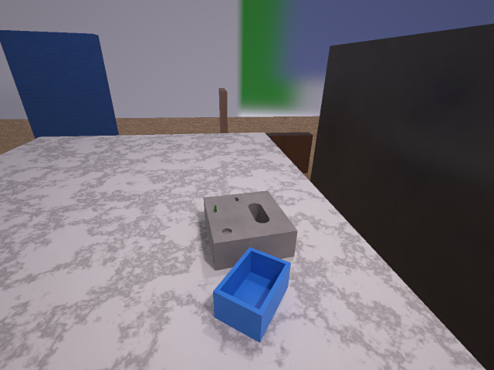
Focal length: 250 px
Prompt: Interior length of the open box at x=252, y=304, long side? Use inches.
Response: 3.3

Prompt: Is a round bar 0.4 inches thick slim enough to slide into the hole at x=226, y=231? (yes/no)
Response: yes

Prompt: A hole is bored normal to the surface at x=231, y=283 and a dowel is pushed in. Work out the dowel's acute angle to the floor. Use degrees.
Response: 1

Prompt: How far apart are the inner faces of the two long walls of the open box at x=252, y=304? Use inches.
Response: 2.2

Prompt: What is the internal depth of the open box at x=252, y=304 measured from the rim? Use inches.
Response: 1.7

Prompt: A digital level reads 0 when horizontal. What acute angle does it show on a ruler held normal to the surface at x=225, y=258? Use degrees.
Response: 0

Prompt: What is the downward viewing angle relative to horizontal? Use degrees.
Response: 26

